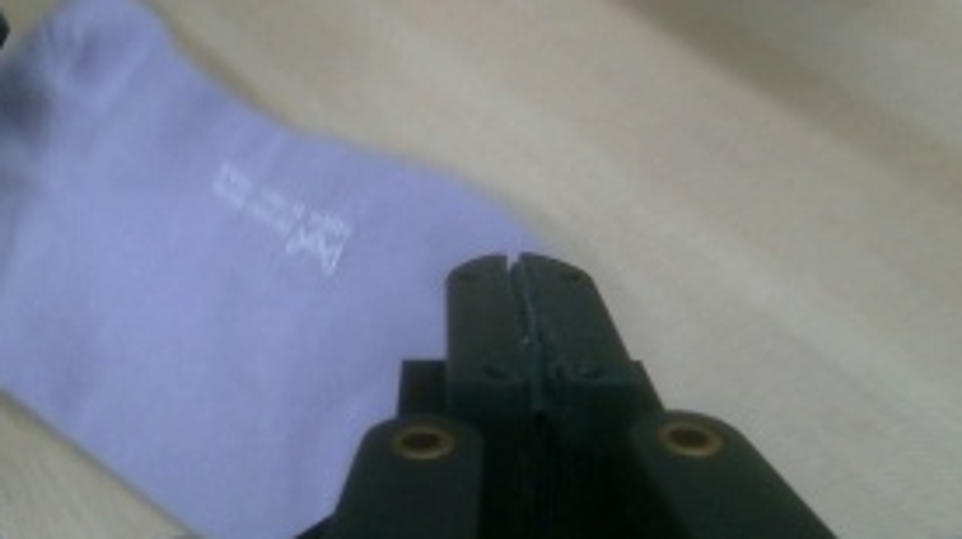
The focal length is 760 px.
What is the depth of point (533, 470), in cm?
7.6
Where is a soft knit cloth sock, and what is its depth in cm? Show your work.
Location: (169, 260)
Edge pixels: (79, 444), (265, 119)
Apparent size = sqrt((265 - 79)**2 + (444 - 119)**2) = 374 px
Real size ~ 8.2 cm
Distance = focal length * real size / apparent size = 760 * 8.2 / 374 = 16.7 cm
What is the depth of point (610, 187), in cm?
15.7
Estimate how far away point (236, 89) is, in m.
0.182
